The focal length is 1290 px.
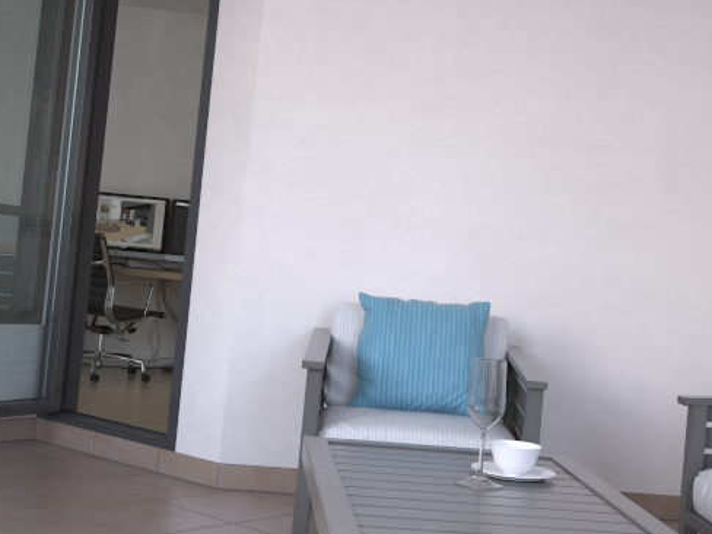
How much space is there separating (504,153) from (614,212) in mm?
506

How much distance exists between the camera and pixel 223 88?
512 centimetres

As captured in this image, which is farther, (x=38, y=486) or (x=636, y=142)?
(x=636, y=142)

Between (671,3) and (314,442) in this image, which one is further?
(671,3)

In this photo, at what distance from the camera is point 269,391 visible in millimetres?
5044

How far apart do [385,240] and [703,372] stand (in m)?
1.39

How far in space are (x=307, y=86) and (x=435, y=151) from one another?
1.84 feet

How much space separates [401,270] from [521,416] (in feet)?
2.65

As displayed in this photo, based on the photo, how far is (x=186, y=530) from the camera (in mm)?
4319

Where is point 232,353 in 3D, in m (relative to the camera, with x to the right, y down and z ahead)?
(-0.47, 0.33, 5.03)

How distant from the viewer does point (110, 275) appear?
345 inches

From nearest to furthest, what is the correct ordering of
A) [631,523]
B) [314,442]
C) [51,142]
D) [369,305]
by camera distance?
[631,523] < [314,442] < [369,305] < [51,142]

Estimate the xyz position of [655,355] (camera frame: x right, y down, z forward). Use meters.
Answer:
(1.20, 0.35, 5.16)

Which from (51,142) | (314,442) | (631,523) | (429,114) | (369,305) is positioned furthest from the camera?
(51,142)

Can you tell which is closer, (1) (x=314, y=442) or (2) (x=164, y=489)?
(1) (x=314, y=442)

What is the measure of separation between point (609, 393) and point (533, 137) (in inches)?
41.7

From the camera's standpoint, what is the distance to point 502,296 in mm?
5103

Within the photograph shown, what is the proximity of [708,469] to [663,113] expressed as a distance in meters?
1.66

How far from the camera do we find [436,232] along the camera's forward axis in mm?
5078

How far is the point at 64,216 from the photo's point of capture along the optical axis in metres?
5.64

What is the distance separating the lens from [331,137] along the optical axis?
16.5 ft

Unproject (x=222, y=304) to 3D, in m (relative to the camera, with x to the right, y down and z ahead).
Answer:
(-0.52, 0.14, 5.07)

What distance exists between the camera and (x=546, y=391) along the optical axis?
16.8 ft
